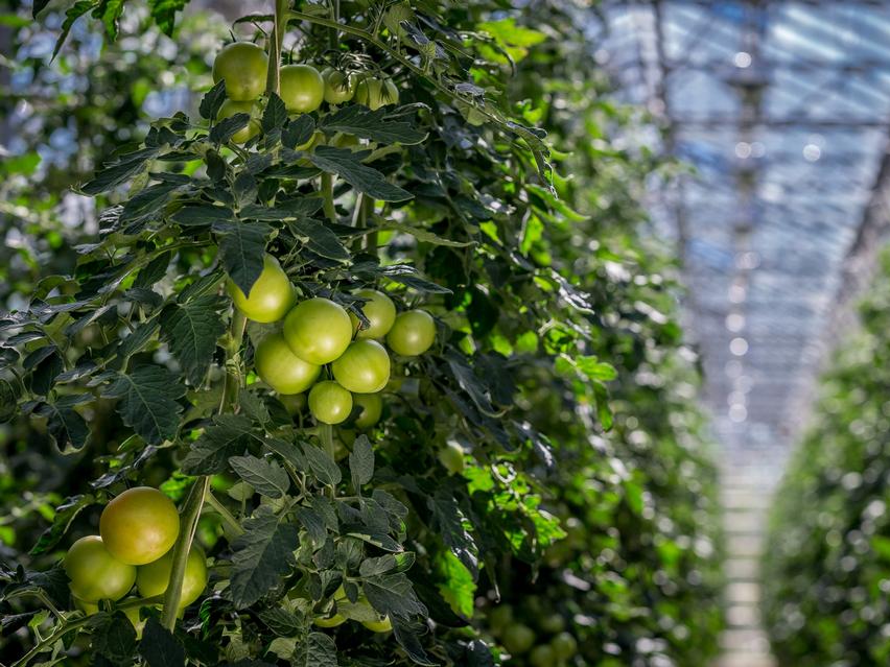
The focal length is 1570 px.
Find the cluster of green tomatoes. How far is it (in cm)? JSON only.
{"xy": [329, 344], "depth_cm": 137.0}
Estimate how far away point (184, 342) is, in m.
1.320
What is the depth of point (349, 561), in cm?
137.8
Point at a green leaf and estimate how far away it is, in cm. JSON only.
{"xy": [261, 556], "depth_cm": 129.3}
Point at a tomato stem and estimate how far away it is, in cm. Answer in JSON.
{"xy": [184, 550], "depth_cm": 137.1}
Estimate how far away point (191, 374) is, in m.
1.302
